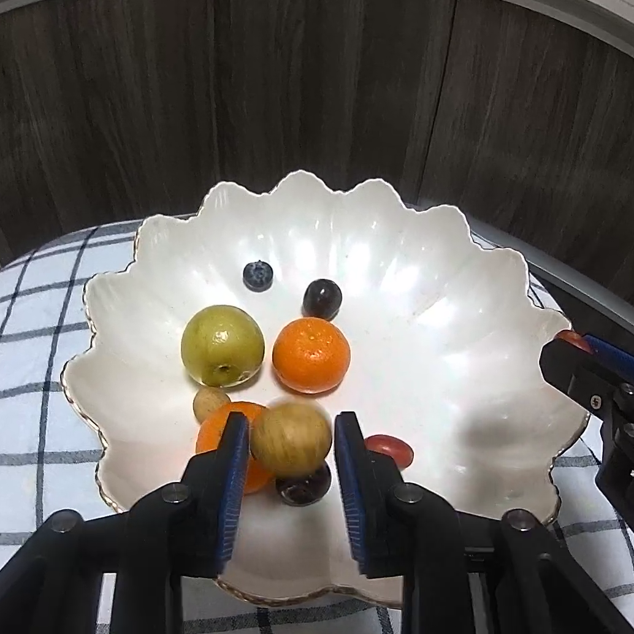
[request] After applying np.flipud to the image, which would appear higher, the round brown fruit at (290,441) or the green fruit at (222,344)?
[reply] the round brown fruit
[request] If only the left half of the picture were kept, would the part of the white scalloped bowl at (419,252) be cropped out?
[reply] yes
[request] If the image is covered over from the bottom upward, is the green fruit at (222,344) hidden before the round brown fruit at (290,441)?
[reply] no
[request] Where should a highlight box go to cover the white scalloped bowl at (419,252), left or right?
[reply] right
